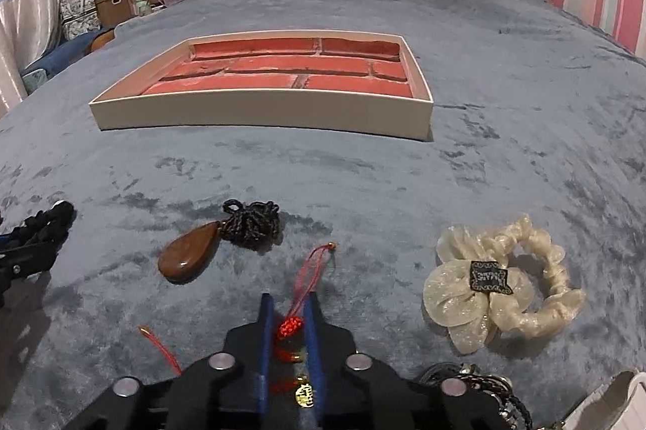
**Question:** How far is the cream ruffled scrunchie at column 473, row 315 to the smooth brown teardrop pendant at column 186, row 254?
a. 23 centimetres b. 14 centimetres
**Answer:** b. 14 centimetres

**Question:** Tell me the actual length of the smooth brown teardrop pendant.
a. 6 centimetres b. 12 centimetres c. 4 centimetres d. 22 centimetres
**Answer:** c. 4 centimetres

